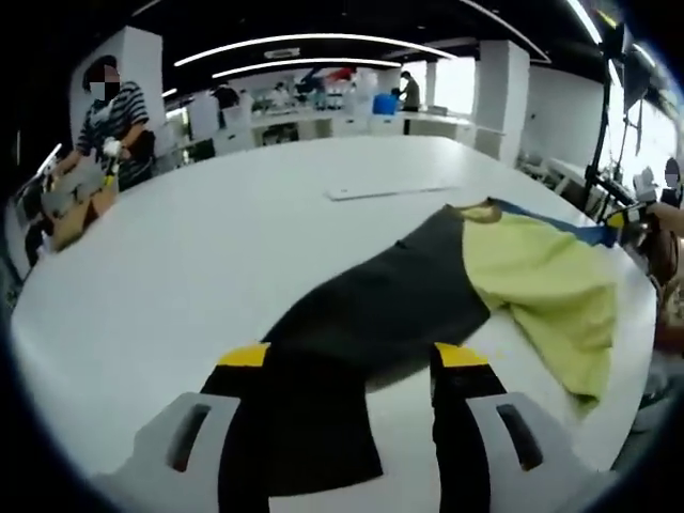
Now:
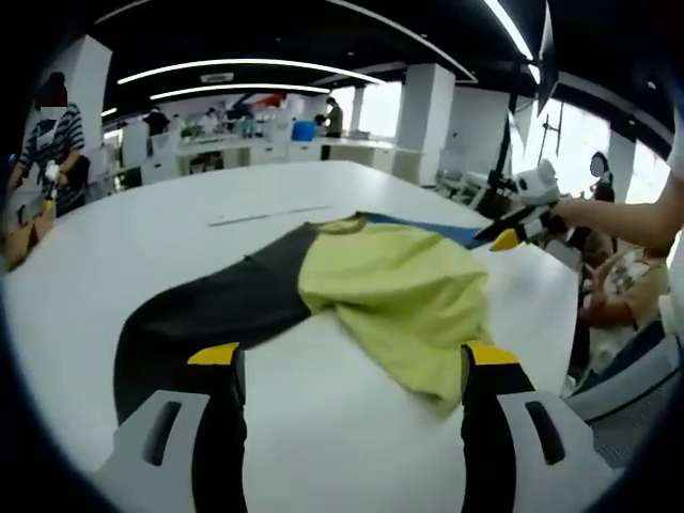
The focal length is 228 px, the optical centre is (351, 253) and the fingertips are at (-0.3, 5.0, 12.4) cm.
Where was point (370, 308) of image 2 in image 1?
[538, 311]
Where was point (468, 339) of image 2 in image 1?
[607, 346]
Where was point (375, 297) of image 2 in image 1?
[545, 301]
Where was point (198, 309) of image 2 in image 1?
[363, 307]
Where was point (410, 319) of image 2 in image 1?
[568, 323]
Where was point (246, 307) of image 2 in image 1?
[425, 307]
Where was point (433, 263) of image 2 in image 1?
[583, 269]
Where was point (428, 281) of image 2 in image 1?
[584, 288]
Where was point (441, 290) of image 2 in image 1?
[592, 297]
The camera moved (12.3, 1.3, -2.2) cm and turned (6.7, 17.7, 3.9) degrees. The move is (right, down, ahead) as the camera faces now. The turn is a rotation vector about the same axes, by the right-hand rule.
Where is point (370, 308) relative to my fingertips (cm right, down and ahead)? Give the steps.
In image 1: (538, 311)
Lens distortion: too large to triangulate
Depth by eye ≈ 24.1 cm
Right of the camera = (x − centre x) × depth / focal length = (370 − 351) × 24.1 / 228 = 2.0 cm
Down from the camera = (y − centre y) × depth / focal length = (308 − 253) × 24.1 / 228 = 5.8 cm
From the fingertips = (right, down, depth) − fingertips = (2.0, 5.8, 24.1) − (-0.3, 5.0, 12.4) = (2.3, 0.8, 11.7) cm
If I closed now, would that point be between the fingertips? no
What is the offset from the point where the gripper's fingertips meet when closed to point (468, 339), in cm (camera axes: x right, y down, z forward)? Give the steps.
In image 1: (607, 346)
Lens distortion: too large to triangulate
Depth by eye ≈ 20.3 cm
Right of the camera ≈ 12.3 cm
Down from the camera ≈ 9.0 cm
From the fingertips = (right, down, depth) − fingertips = (12.3, 9.0, 20.3) − (-0.3, 5.0, 12.4) = (12.6, 4.0, 7.9) cm
If I closed now, would that point be between the fingertips? no
